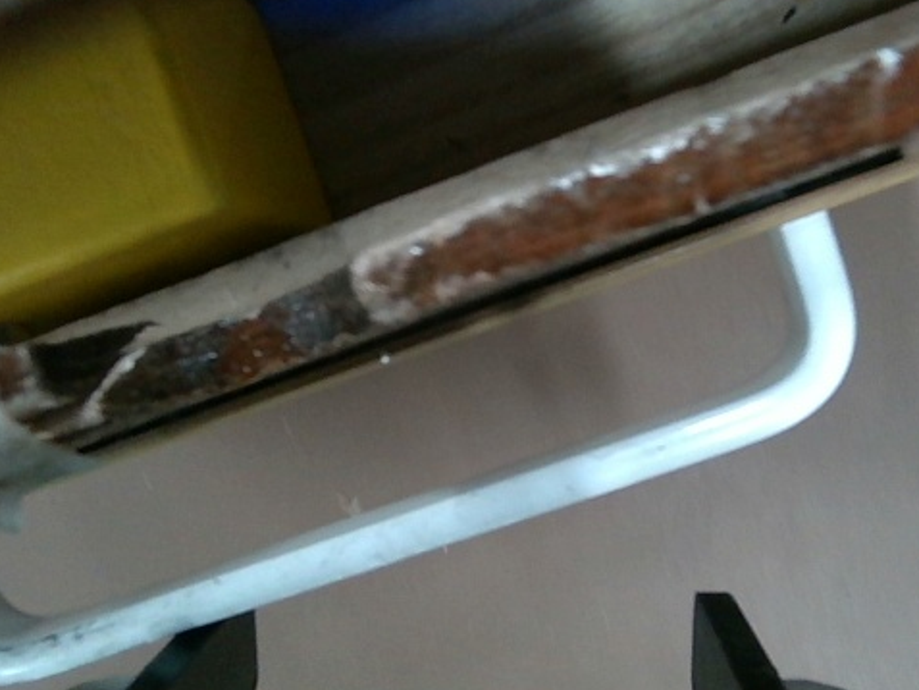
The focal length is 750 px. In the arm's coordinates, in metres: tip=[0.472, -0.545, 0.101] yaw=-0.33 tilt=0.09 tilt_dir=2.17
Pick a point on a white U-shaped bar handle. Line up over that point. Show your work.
White U-shaped bar handle: pixel (478, 504)
Going straight down, the gripper lands at: (514, 510)
Gap right in the image: about 0.005 m (measured parallel to the ground, though from here the point appears left of the landing spot)
Gap up in the image: about 0.035 m
Image right, in the arm's axes = (cos(yaw), sin(yaw)) = (cos(-0.33), sin(-0.33)) = (0.946, -0.324)
Image up, in the arm's axes = (-sin(yaw), cos(yaw)) = (0.324, 0.946)
Move = gap right * image right + gap up * image up = 0.005 * (0.946, -0.324) + 0.035 * (0.324, 0.946) = (0.016, 0.031) m
New position = tip + move = (0.472, -0.545) + (0.016, 0.031) = (0.488, -0.514) m
Length of the move = sqrt(0.016^2 + 0.031^2) = 0.035 m
Lined up already (within 0.02 m)? 0.035 >= 0.02, so no
